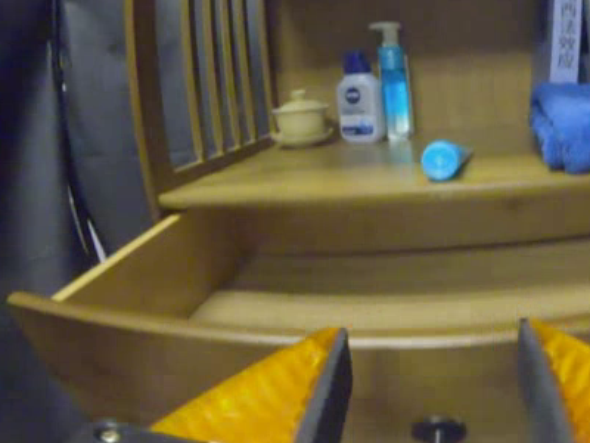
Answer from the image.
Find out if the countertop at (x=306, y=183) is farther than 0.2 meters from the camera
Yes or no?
Yes

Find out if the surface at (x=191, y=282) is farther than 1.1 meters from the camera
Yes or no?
No

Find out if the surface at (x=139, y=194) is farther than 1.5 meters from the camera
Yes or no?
No

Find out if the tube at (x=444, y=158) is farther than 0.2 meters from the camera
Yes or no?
Yes

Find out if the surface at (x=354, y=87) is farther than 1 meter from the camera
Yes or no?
No

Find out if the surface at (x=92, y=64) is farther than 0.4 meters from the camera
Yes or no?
Yes

